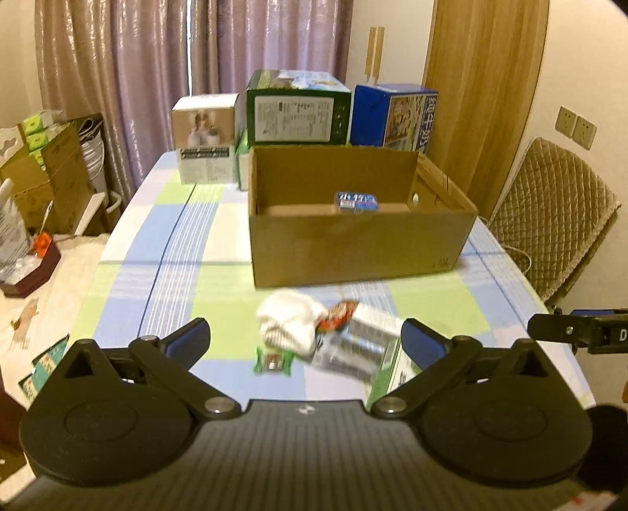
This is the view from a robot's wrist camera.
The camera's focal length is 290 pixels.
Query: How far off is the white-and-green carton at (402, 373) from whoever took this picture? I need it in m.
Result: 0.280 metres
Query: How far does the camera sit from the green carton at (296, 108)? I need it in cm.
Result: 51.2 centimetres
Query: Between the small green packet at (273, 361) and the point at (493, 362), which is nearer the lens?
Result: the point at (493, 362)
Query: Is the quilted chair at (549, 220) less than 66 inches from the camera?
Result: yes
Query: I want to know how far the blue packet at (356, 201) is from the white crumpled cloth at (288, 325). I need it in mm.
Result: 307 millimetres
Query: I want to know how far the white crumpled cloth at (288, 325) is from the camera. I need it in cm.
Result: 32.8 centimetres
